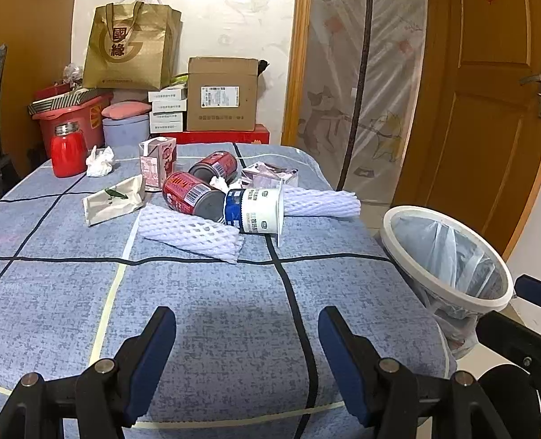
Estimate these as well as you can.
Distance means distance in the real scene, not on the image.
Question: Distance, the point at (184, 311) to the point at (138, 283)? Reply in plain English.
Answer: I get 0.06 meters.

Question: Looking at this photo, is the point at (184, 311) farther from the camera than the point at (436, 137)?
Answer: No

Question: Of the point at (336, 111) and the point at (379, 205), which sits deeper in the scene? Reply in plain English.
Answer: The point at (379, 205) is further away.

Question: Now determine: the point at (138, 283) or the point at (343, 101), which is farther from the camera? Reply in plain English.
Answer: Probably the point at (343, 101).

